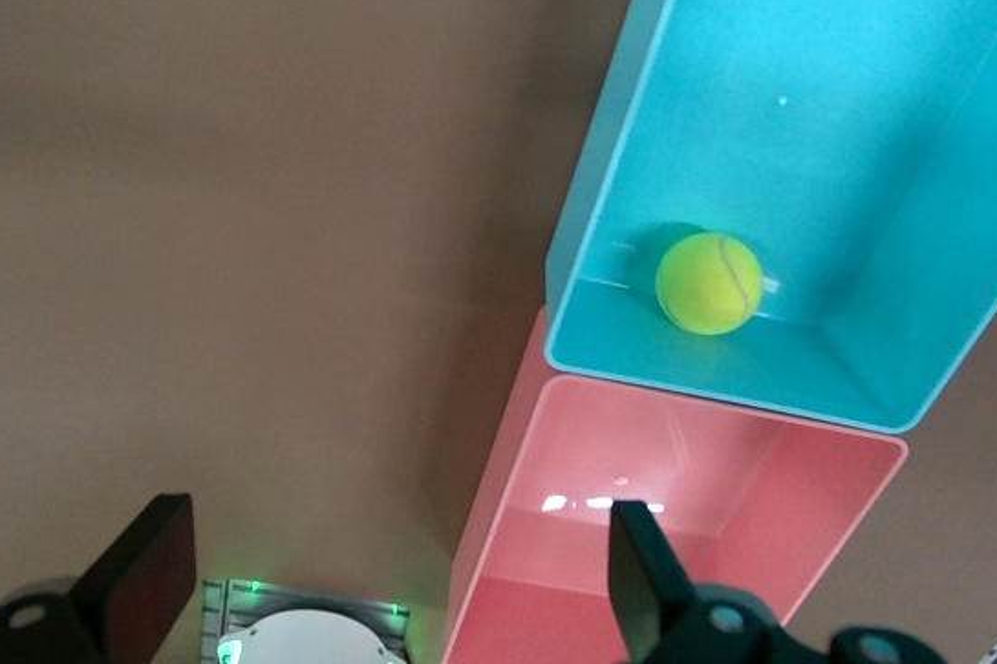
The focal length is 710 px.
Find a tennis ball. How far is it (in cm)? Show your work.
Pixel: (708, 284)
Edges: (655, 283), (765, 283)
Apparent size = 765 - 655 = 110 px
True size ~ 6.8 cm
Distance = focal length * true size / apparent size = 710 * 6.8 / 110 = 43.9 cm
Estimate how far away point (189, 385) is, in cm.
54.6
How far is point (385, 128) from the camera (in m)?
0.450
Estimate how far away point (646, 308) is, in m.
0.490
